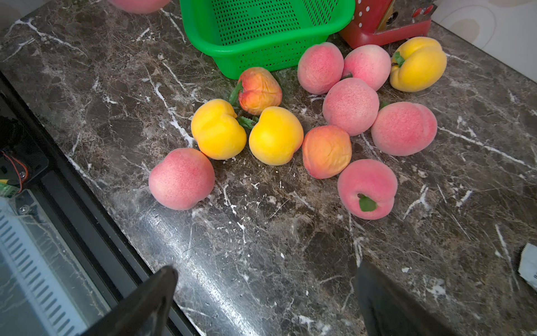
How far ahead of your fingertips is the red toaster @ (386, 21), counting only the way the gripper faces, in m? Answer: 0.328 metres in the pointing direction.
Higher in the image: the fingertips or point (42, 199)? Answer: In the image, point (42, 199) appears higher than the fingertips.
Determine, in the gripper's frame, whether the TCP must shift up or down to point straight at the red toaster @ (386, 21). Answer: You'd move up.
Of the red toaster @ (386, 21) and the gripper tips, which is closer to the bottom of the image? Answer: The gripper tips are closer to the bottom edge than the red toaster @ (386, 21).
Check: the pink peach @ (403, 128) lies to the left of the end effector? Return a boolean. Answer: False
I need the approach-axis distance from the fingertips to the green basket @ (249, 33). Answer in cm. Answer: I'd say 40.3 centimetres.
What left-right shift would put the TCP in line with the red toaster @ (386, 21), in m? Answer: Estimate: 0.201 metres to the right.
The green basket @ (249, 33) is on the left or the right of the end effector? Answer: I'd say left.
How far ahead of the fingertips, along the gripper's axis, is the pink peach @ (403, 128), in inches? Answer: 7.8 inches along the approach axis.
